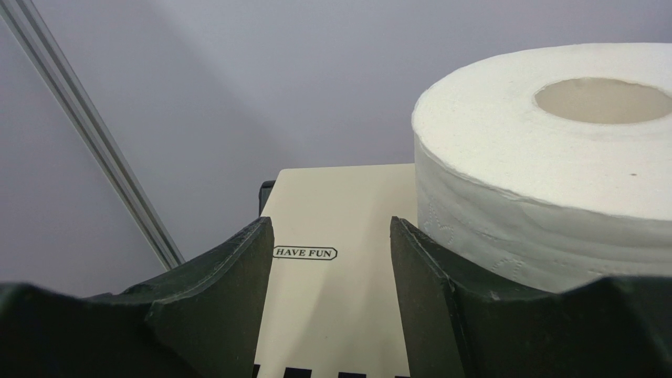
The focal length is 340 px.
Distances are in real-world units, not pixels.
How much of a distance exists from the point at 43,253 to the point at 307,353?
1.860ft

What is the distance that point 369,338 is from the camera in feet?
0.515

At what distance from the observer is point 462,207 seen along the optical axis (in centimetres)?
9.3

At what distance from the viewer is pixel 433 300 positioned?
8.2 cm

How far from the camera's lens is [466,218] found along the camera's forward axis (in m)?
0.094

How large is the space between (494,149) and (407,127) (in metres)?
0.353

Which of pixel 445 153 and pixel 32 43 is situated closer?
pixel 445 153

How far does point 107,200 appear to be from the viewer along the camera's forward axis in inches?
23.86

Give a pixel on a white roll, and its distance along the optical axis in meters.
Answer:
(544, 157), 0.082 meters

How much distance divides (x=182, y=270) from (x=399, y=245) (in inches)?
2.91

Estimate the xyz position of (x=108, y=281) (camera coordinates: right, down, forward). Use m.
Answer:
(-0.413, 0.173, 0.622)

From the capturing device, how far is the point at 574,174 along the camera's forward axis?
0.076m

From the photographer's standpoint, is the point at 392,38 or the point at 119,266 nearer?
the point at 392,38

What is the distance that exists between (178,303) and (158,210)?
0.676 m

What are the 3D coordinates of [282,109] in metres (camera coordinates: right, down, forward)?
(-0.067, -0.107, 0.463)

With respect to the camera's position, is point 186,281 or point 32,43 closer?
point 186,281

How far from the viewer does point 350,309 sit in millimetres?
171

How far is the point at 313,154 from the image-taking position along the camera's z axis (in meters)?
0.492
